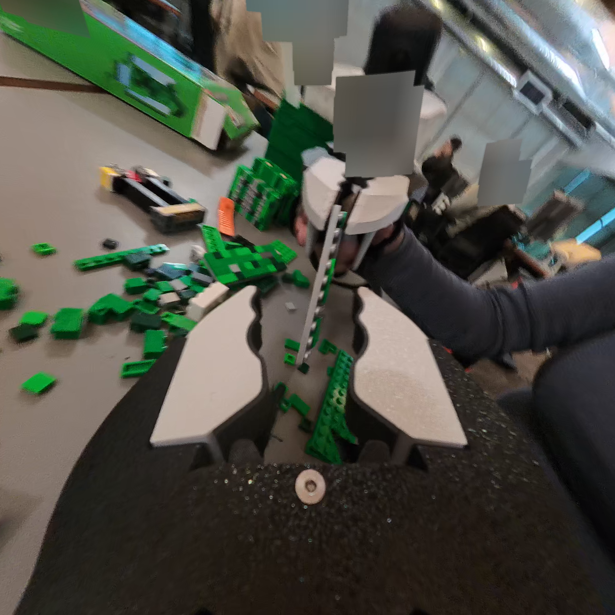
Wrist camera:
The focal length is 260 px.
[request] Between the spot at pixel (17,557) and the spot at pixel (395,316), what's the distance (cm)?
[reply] I get 15.7cm.
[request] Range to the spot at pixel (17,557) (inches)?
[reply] The depth is 3.4in.
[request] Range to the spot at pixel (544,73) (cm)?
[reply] Close to 398.0cm.
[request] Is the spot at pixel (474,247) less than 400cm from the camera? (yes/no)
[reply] Yes.
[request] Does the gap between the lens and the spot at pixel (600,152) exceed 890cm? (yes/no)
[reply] No.
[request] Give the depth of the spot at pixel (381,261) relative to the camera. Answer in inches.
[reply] I'd estimate 11.3in.
